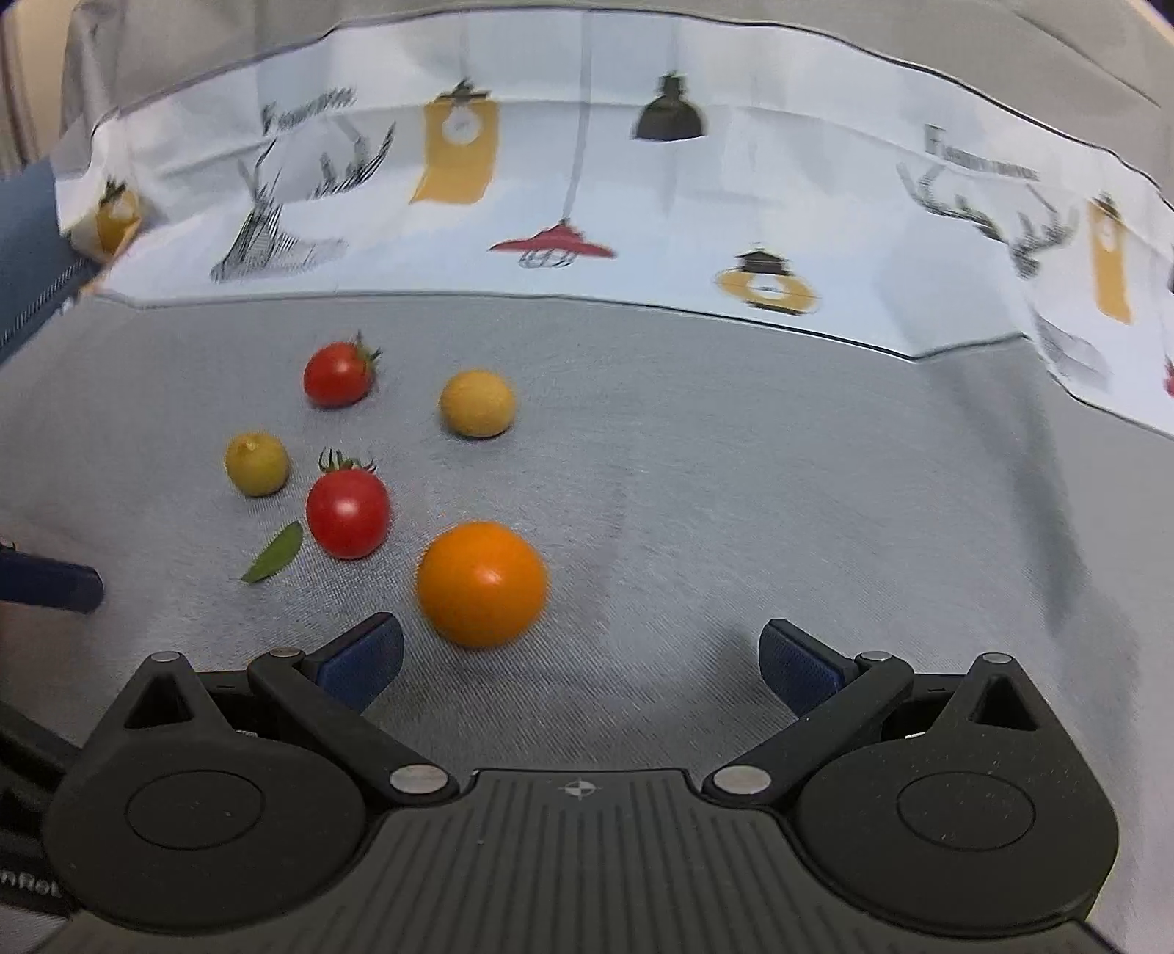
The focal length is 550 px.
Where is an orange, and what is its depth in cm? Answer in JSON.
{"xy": [478, 577], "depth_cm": 14.9}
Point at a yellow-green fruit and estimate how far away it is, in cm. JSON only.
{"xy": [478, 405], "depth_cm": 21.0}
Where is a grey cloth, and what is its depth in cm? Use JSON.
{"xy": [703, 478], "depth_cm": 20.8}
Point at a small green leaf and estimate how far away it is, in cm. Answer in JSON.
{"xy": [279, 555], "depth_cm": 18.2}
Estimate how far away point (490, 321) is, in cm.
27.7
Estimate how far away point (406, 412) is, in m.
0.232
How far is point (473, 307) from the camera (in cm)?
28.6
